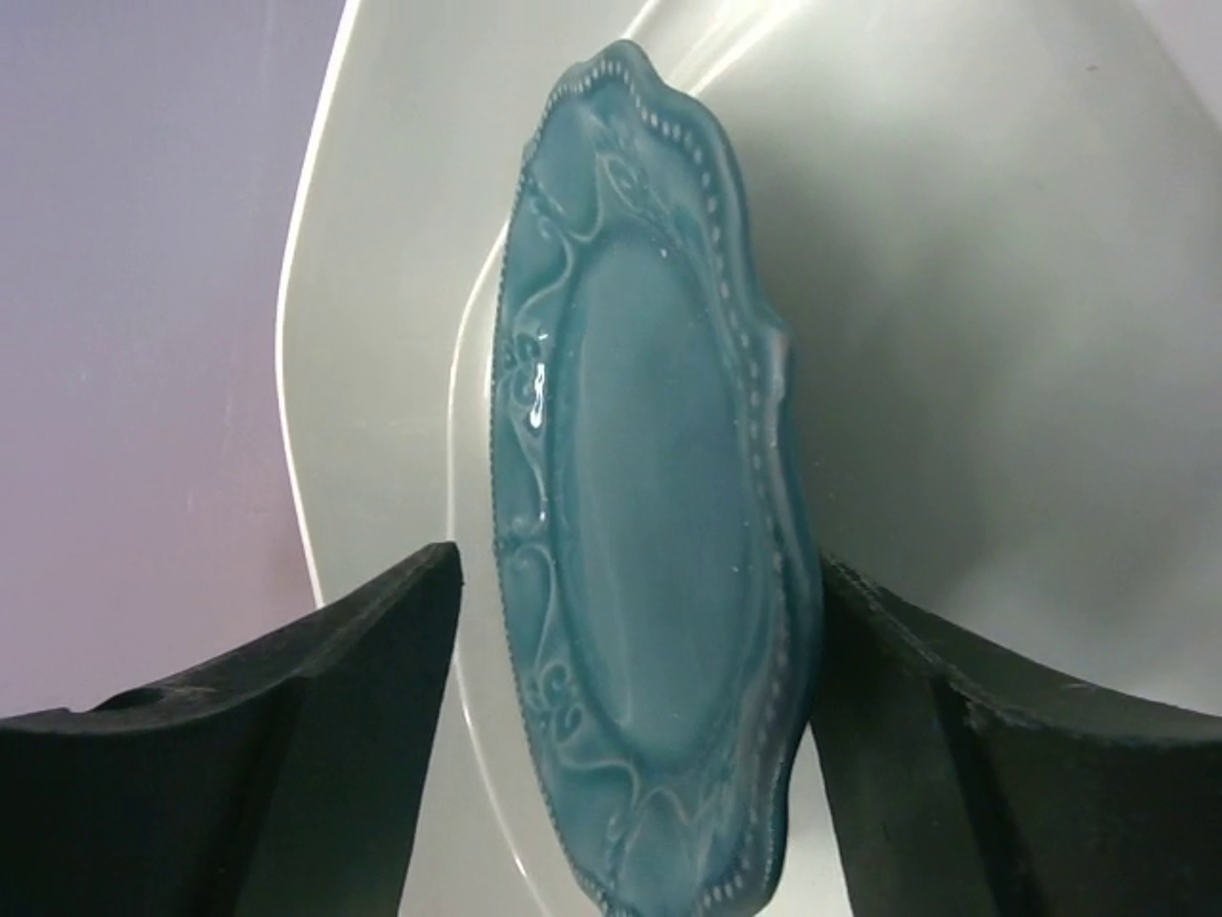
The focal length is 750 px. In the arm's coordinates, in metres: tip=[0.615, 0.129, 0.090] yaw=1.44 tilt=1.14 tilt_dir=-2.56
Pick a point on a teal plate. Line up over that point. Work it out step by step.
Teal plate: pixel (655, 549)
Going straight down, the gripper lands at: (664, 553)
Gap right in the picture ≈ -0.004 m
Gap up in the picture ≈ 0.000 m
Picture right, in the arm's axes = (cos(yaw), sin(yaw)) = (cos(1.44), sin(1.44)) = (0.130, 0.991)
Picture up, in the arm's axes = (-sin(yaw), cos(yaw)) = (-0.991, 0.130)
Move = gap right * picture right + gap up * picture up = -0.004 * (0.130, 0.991) + 0.000 * (-0.991, 0.130) = (-0.001, -0.004) m
Goal = tip + move = (0.615, 0.129) + (-0.001, -0.004) = (0.614, 0.125) m
Length of the move = sqrt((-0.001)^2 + (-0.004)^2) = 0.004 m
Lined up before moving (within 0.02 m)? 0.004 < 0.02, so yes
